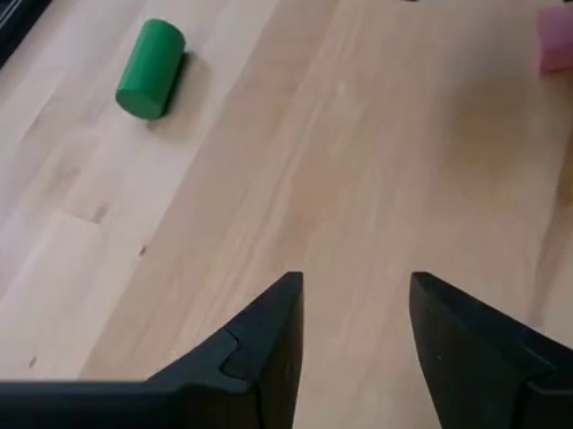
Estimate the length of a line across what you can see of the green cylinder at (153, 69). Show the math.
Physical span ≈ 2.9 cm
Edges: (129, 61), (174, 77)
Span in pixels = sqrt((174 - 129)^2 + (77 - 61)^2) = 48 px
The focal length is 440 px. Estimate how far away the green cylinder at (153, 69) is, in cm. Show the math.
Distance = focal length * physical span / span in pixels = 440 * 2.9 / 48 = 26.6 cm
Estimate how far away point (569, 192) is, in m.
0.169
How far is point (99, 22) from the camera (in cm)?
38.3
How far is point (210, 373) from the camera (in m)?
0.059
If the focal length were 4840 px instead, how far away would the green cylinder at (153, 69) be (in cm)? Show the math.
Distance = focal length * physical span / span in pixels = 4840 * 2.9 / 48 = 292.4 cm
